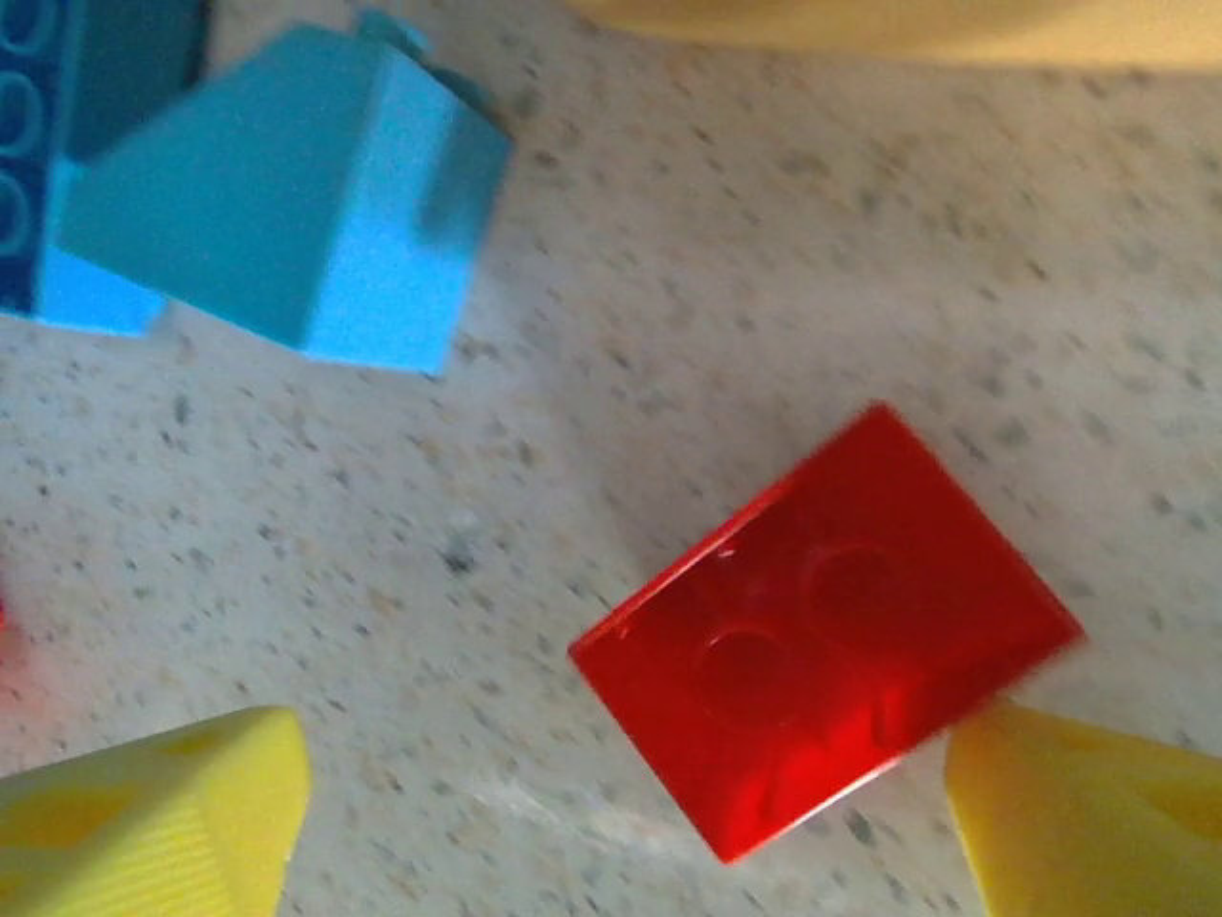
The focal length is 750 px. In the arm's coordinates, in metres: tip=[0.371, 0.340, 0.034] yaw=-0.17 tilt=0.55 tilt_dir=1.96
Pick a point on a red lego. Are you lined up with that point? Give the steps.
Red lego: pixel (860, 610)
Where the gripper would land: (624, 743)
Error right in the picture ≈ 0.028 m
Error up in the picture ≈ 0.019 m
Picture right, in the arm's axes = (cos(yaw), sin(yaw)) = (cos(-0.17), sin(-0.17)) = (0.986, -0.169)
Picture up, in the arm's axes = (-sin(yaw), cos(yaw)) = (0.169, 0.986)
Move = error right × picture right + error up × picture up = 0.028 × (0.986, -0.169) + 0.019 × (0.169, 0.986) = (0.031, 0.014) m
New position = tip + move = (0.371, 0.340) + (0.031, 0.014) = (0.402, 0.354) m
Length of the move = √(0.031² + 0.014²) = 0.034 m
Lined up (within 0.02 m)? 0.034 ≥ 0.02, so no
